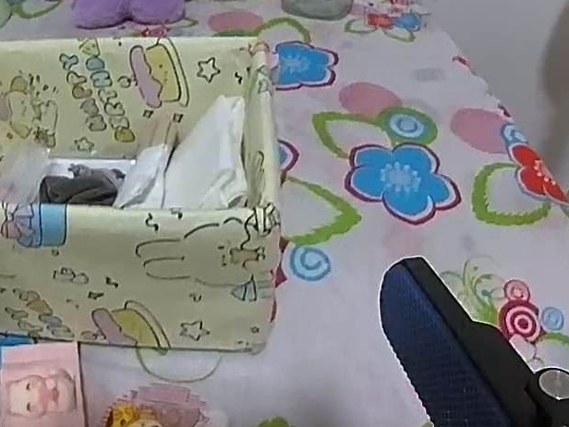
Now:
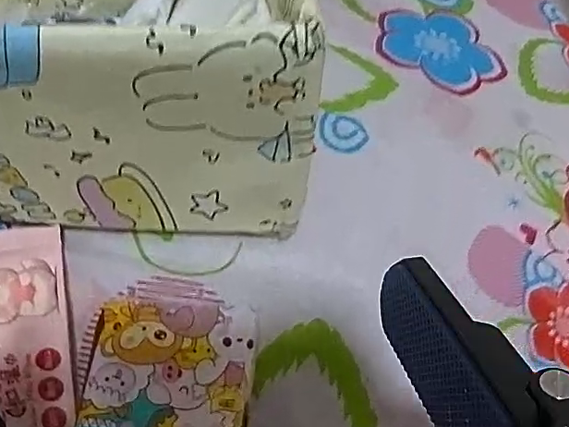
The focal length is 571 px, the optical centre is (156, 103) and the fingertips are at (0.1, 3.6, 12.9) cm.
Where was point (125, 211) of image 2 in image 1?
[129, 333]
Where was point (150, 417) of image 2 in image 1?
out of view
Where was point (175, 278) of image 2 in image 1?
[167, 385]
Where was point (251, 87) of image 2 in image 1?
[224, 252]
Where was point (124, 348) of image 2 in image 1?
out of view
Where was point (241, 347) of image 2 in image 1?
out of view
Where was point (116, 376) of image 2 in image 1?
out of view
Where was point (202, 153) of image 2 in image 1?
[188, 295]
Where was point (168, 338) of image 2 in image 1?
out of view
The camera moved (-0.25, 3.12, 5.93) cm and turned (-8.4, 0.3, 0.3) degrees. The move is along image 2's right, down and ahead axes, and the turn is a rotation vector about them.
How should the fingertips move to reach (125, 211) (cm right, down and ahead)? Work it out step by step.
Match in image 1: (129, 333)
Lens distortion: too large to triangulate
Depth by eye ≈ 21.3 cm
Right of the camera = (x − centre x) × depth / focal length = (125 − 156) × 21.3 / 571 = -1.2 cm
Down from the camera = (y − centre y) × depth / focal length = (211 − 103) × 21.3 / 571 = 4.0 cm
Offset = (right, down, depth) − fingertips = (-1.2, 4.0, 21.3) − (0.1, 3.6, 12.9) = (-1.3, 0.4, 8.4) cm
Is that point where the fingertips would close? no
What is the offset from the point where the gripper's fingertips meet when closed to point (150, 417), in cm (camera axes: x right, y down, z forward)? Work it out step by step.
Match in image 1: out of view, so can't triangulate
Depth by eye ≈ 14.7 cm
Right of the camera ≈ -0.2 cm
Down from the camera ≈ 9.1 cm
Offset = (right, down, depth) − fingertips = (-0.2, 9.1, 14.7) − (0.1, 3.6, 12.9) = (-0.3, 5.5, 1.8) cm
Is that point where the fingertips would close? no
